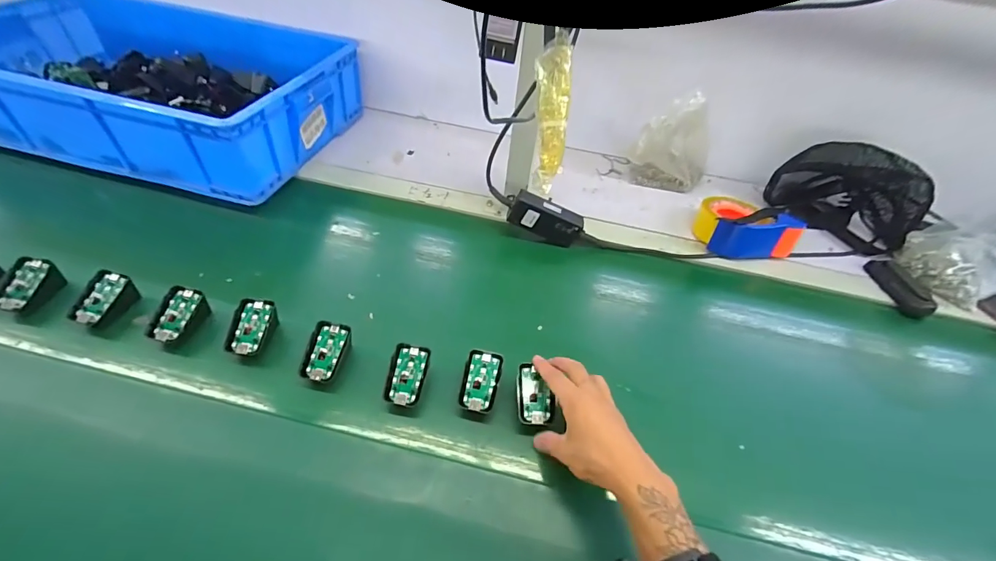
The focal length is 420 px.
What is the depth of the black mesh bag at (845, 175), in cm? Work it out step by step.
Edges: (788, 159), (920, 223)
True size ≈ 26.1 cm
Size in the image = sqrt((920 - 788)^2 + (223 - 159)^2) = 147 px
Distance = focal length * true size / size in the image = 420 * 26.1 / 147 = 74.6 cm
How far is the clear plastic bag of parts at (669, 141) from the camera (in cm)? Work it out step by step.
Edges: (683, 96), (682, 192)
True size ≈ 17.6 cm
Size in the image = sqrt((683 - 682)^2 + (192 - 96)^2) = 96 px
Distance = focal length * true size / size in the image = 420 * 17.6 / 96 = 77.0 cm
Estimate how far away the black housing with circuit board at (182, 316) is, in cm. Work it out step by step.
Edges: (196, 289), (165, 345)
True size ≈ 7.8 cm
Size in the image = sqrt((196 - 165)^2 + (345 - 289)^2) = 64 px
Distance = focal length * true size / size in the image = 420 * 7.8 / 64 = 51.2 cm
